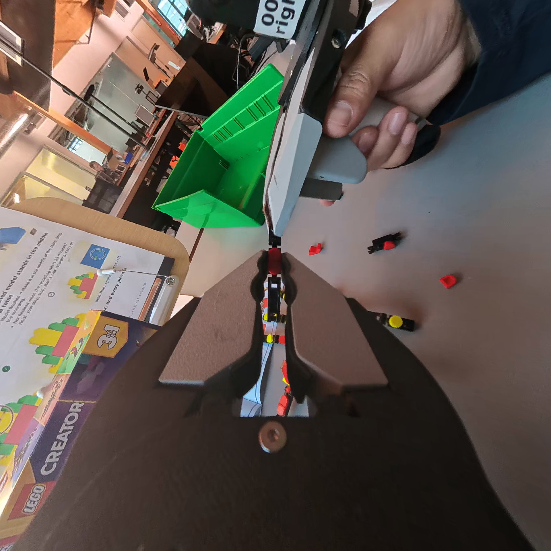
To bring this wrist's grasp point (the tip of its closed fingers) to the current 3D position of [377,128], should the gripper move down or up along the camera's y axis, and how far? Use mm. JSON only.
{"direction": "up", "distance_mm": 91}

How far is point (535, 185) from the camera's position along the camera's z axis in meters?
0.149

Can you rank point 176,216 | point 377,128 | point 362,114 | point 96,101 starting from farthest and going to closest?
point 96,101, point 176,216, point 377,128, point 362,114

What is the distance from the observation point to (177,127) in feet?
6.146

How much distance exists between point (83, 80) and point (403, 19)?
298.53 inches

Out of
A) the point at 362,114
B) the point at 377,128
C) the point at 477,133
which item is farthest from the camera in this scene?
the point at 477,133

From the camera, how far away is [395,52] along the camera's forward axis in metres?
0.141

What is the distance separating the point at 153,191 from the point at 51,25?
4376mm

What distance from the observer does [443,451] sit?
0.167 feet

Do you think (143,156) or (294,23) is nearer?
(294,23)

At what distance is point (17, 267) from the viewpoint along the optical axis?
28.4cm

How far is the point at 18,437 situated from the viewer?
0.241m

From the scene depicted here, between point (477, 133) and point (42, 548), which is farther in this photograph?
point (477, 133)

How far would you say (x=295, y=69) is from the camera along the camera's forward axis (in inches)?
5.94

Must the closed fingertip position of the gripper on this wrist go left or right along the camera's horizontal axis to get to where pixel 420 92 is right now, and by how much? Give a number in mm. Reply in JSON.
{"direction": "right", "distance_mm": 105}

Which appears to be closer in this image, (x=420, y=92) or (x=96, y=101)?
(x=420, y=92)

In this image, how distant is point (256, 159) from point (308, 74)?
1.264ft

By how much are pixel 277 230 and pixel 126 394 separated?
0.345 feet

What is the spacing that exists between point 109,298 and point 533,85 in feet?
1.562

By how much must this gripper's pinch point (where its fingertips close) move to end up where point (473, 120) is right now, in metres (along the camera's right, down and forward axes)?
(0.169, -0.117, 0.045)

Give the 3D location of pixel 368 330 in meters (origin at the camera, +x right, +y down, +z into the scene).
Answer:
(0.033, 0.019, 0.081)

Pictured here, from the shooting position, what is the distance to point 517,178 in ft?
0.514

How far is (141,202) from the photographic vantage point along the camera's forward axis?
1.676 metres

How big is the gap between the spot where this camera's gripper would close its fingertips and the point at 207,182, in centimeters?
48.6

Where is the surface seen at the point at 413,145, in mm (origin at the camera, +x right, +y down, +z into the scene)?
(103, -97, 173)

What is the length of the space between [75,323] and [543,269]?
1.421ft

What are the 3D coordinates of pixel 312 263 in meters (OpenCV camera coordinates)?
(0.040, -0.013, 0.254)
